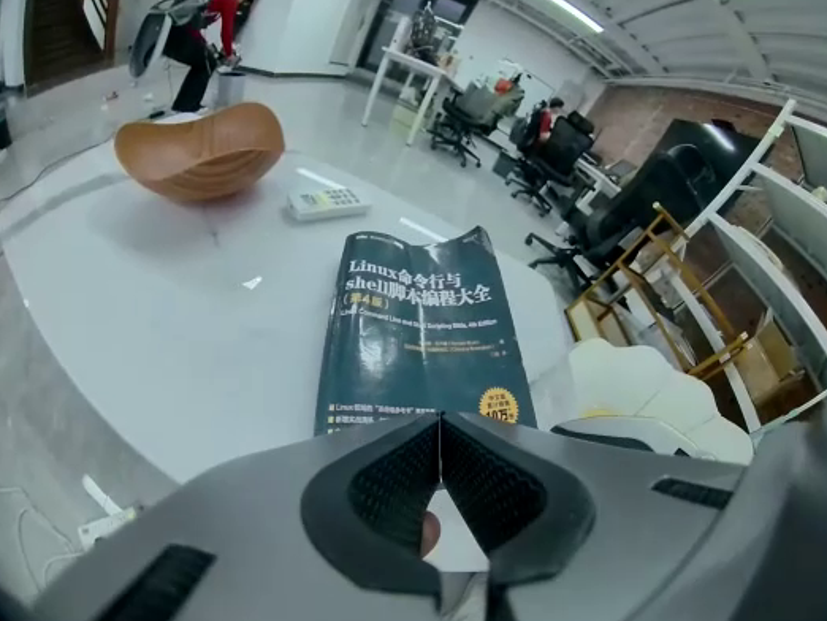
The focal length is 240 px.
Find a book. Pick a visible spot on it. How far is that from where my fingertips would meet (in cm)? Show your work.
Where the fingertips would meet: pixel (457, 403), depth ≈ 11.0 cm
Book: pixel (419, 335), depth ≈ 21.3 cm
Forward = object depth - fingertip depth = 21.3 - 11.0 = 10.3 cm
Right of the fingertips ≈ -2.8 cm
Down from the fingertips ≈ -1.6 cm
Distance = √(forward² + right² + down²) = √(10.3² + (-2.8)² + (-1.6)²) = 10.8 cm
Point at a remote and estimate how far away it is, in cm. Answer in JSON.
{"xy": [323, 205], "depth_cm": 30.1}
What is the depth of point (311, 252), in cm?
26.9
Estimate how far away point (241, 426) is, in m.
0.135
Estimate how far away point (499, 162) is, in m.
2.792
